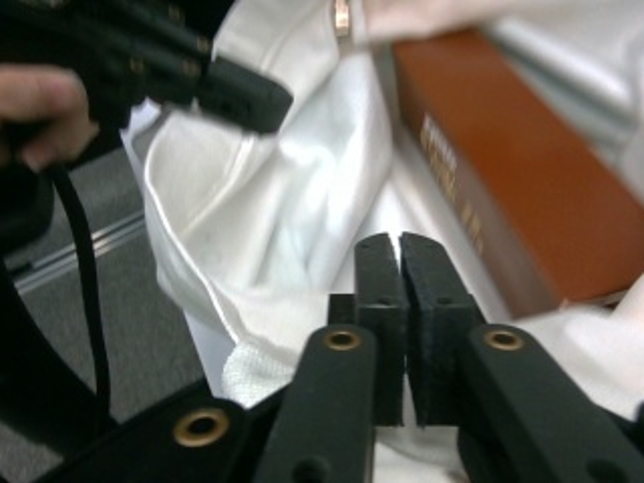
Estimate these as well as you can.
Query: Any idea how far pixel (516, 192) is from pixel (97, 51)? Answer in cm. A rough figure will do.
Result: 18 cm
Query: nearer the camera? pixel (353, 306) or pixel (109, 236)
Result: pixel (353, 306)
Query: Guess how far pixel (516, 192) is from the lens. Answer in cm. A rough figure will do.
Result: 17 cm
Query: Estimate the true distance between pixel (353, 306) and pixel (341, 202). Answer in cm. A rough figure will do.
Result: 14 cm
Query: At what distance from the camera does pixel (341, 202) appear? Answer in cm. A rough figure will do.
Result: 22 cm
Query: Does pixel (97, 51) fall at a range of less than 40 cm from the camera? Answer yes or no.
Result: yes
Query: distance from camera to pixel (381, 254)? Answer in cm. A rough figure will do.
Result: 10 cm
